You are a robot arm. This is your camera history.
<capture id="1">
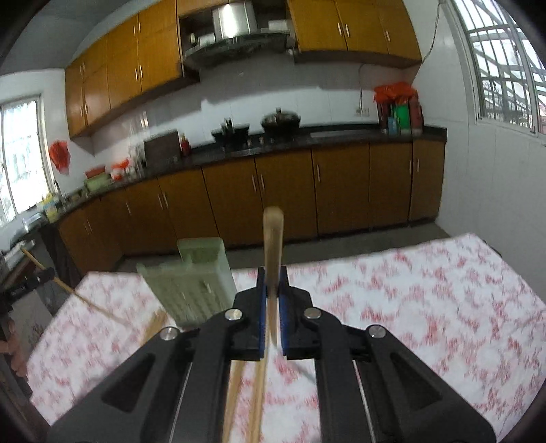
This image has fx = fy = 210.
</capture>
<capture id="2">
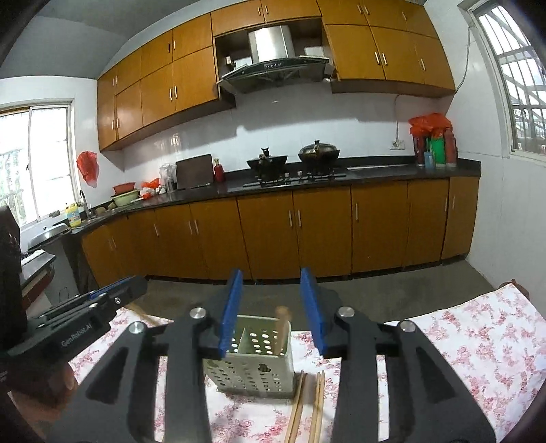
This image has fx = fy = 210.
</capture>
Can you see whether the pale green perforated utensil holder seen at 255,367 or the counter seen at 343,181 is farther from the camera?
the counter
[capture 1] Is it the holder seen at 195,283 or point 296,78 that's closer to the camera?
the holder seen at 195,283
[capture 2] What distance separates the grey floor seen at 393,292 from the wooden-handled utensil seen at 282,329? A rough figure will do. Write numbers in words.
one thousand three hundred forty-five millimetres
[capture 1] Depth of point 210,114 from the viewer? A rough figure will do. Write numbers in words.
one thousand seven hundred twenty-nine millimetres
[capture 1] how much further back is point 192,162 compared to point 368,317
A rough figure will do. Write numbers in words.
one thousand one hundred fifty-two millimetres
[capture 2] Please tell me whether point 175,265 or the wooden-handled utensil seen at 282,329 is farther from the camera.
point 175,265
